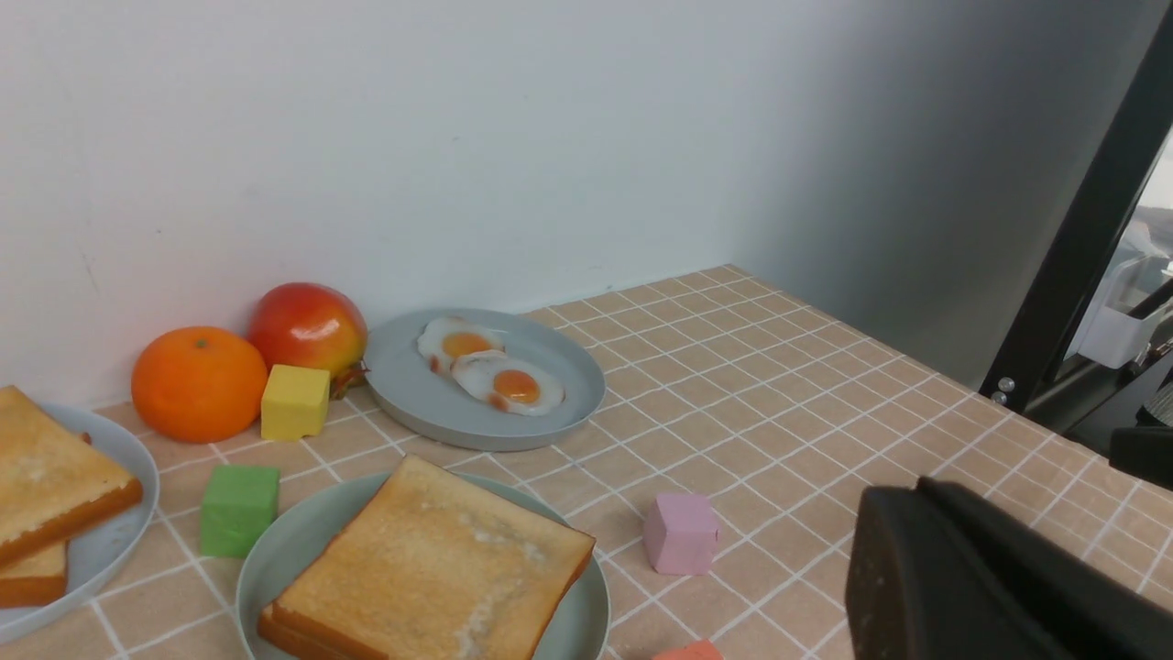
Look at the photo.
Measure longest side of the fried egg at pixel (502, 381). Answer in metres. about 0.090 m
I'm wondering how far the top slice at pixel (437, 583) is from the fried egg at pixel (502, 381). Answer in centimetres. about 25.6 cm
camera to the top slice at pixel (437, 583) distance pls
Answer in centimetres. about 41.7 cm
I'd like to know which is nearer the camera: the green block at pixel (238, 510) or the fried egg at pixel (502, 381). the green block
